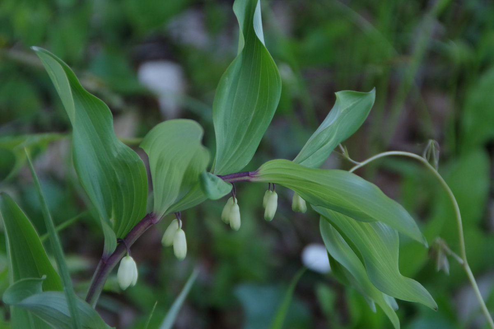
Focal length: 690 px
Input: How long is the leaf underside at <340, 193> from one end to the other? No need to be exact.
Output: ~4in
